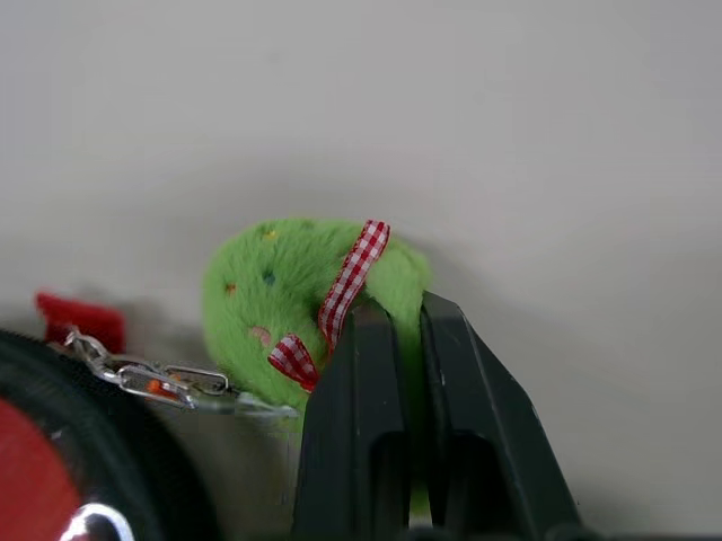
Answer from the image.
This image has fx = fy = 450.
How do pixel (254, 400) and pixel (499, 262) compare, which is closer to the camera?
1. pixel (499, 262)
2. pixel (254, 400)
2
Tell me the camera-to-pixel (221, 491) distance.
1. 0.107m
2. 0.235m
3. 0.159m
1
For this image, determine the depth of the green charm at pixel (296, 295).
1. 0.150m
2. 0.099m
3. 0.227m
2
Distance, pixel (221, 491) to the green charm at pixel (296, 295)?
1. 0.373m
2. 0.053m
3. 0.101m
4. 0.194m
2
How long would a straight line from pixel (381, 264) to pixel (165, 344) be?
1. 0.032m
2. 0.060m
2
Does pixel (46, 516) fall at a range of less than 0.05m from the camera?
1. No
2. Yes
1
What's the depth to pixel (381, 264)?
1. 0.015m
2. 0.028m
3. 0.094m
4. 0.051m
3
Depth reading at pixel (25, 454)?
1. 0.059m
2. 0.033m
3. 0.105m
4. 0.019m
3
